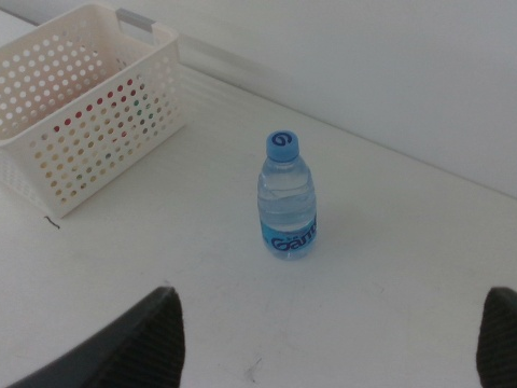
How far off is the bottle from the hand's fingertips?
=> 15 inches
